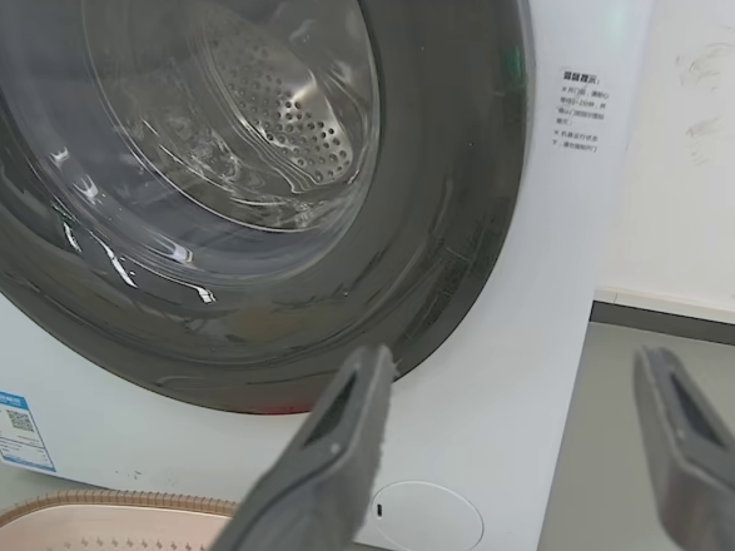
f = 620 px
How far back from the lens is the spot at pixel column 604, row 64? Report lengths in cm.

36.6 cm

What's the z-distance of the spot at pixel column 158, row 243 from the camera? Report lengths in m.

0.558 m

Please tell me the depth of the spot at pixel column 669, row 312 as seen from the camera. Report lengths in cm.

101.6 cm

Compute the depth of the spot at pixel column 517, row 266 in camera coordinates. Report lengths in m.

0.444 m

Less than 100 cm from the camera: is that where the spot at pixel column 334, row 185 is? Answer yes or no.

Yes

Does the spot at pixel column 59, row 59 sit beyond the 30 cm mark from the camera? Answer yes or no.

Yes

